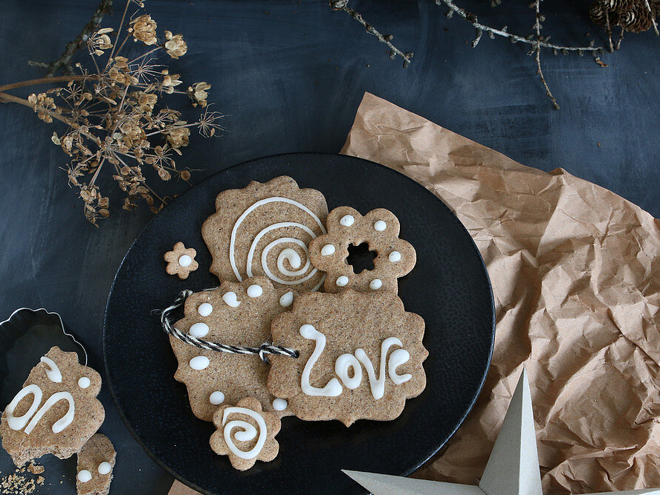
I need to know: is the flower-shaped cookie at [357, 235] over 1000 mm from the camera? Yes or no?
no
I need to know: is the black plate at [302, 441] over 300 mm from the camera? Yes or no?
yes
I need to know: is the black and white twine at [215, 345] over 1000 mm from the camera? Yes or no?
no
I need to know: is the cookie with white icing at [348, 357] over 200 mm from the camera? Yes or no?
yes
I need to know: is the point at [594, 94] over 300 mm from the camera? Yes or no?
yes
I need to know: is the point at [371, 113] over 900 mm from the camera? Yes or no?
no
